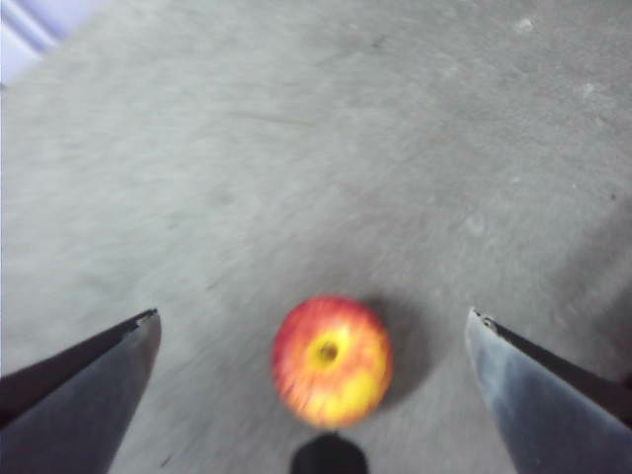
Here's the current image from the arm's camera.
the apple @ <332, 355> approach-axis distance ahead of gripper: 8.5 centimeters.
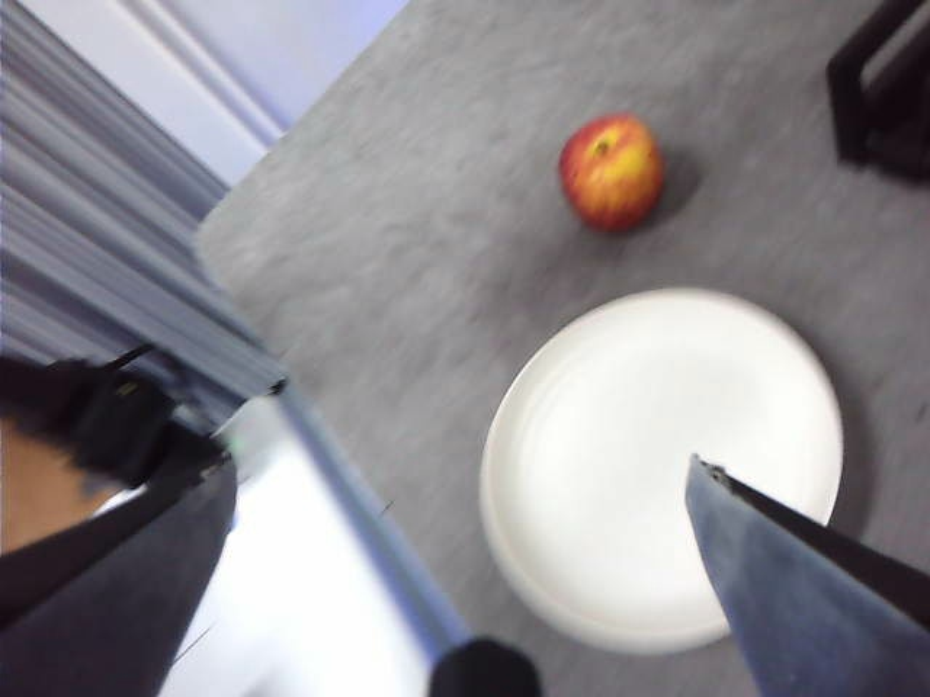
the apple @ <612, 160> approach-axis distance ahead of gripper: 33.9 centimeters.
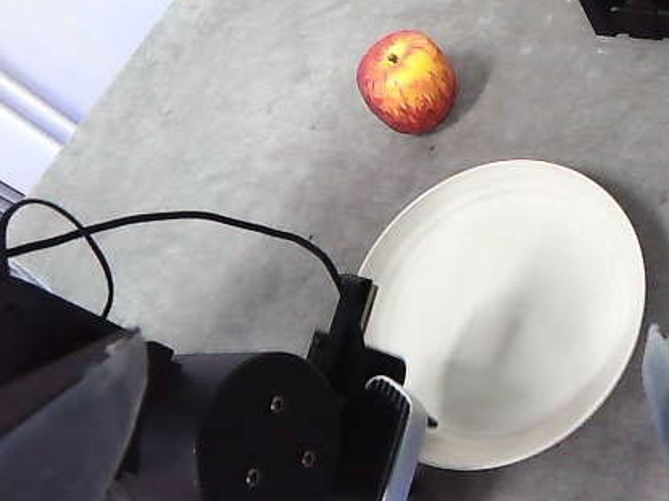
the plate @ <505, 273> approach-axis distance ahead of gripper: 30.4 centimeters.
